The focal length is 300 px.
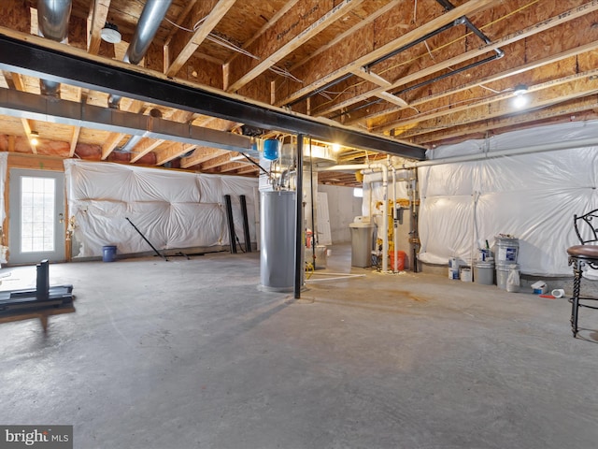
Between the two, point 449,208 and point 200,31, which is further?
point 449,208

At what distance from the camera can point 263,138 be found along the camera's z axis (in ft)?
17.2

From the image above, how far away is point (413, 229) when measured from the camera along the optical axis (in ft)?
19.0

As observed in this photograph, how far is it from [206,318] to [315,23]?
2773mm

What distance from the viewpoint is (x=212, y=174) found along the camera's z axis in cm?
877

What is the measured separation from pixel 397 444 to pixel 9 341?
3036 millimetres

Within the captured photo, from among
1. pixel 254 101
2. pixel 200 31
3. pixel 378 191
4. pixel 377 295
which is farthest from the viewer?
pixel 378 191

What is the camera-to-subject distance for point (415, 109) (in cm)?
405

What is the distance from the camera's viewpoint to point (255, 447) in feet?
4.35

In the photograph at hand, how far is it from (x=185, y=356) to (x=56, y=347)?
108cm

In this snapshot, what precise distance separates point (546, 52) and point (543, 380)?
8.69 feet

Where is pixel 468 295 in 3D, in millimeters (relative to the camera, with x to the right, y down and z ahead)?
(2267, 943, 3975)

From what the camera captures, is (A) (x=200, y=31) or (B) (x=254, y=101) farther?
(B) (x=254, y=101)

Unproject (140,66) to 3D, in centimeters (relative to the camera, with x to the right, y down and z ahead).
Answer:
(-136, -135, 255)

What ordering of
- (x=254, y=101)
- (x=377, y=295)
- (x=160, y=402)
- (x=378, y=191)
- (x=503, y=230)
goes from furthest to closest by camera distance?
(x=378, y=191), (x=503, y=230), (x=377, y=295), (x=254, y=101), (x=160, y=402)

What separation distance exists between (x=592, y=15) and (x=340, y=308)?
334 cm

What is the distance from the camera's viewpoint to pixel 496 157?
4.73m

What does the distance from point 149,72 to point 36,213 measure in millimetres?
5858

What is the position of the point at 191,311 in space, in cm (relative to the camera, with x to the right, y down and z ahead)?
(-118, 96, 326)

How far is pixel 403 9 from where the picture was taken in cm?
222

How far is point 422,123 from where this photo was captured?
4664mm

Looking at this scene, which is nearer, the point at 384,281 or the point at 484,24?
the point at 484,24

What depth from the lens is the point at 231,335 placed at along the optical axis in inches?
103
